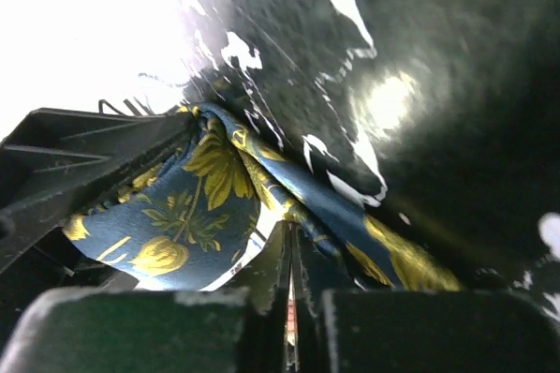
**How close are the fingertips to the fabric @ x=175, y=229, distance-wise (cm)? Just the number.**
4.5

